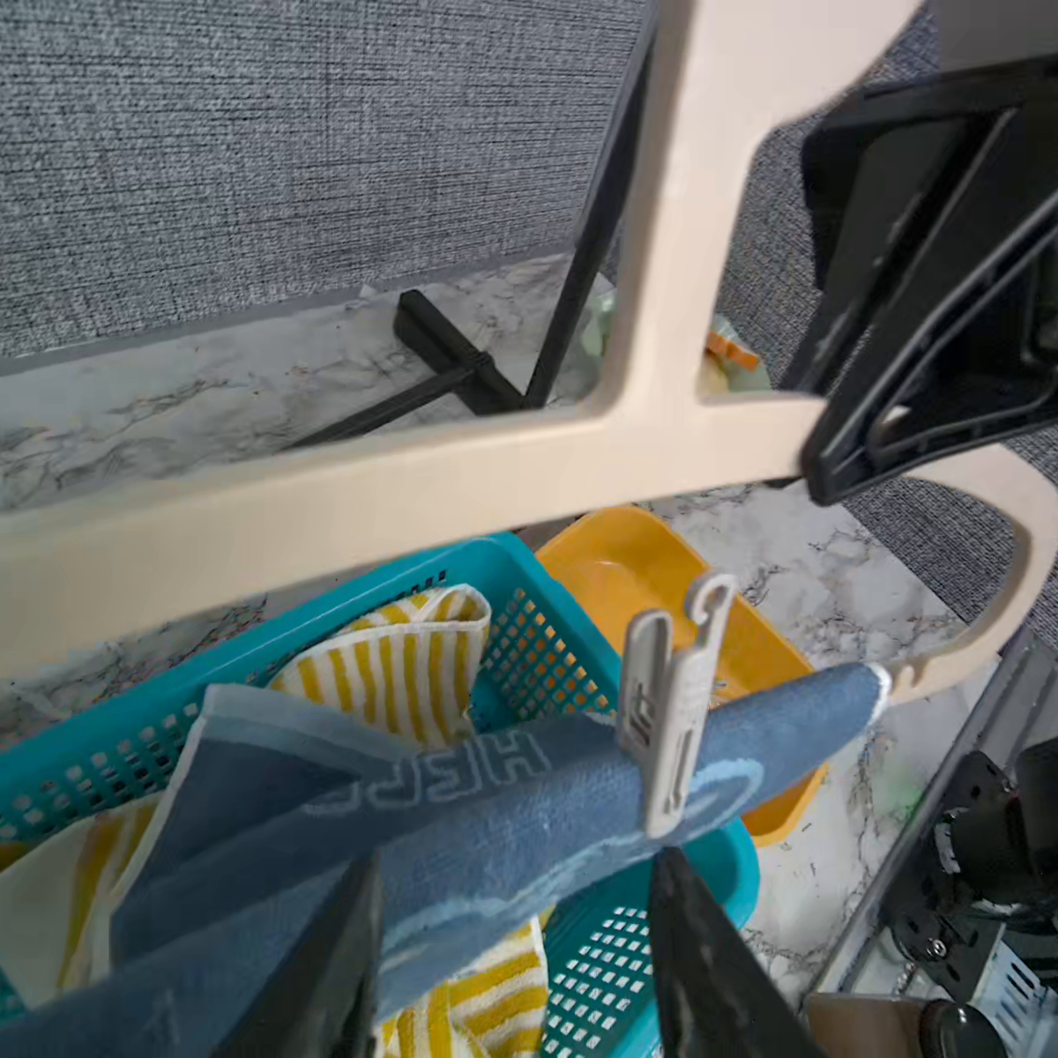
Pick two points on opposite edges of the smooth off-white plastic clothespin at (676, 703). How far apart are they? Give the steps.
True size ≈ 2.2 cm
Opposite edges: (620, 690), (708, 711)
Size in pixels = sqrt((708 - 620)^2 + (711 - 690)^2) = 90 px
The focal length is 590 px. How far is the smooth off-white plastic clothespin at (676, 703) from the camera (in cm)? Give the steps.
Depth = focal length * true size / size in pixels = 590 * 2.2 / 90 = 14.4 cm
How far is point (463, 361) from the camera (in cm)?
57.9
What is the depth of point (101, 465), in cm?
44.4
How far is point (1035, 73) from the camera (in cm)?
11.7
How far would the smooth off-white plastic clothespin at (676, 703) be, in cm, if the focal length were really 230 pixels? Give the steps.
Depth = focal length * true size / size in pixels = 230 * 2.2 / 90 = 5.6 cm
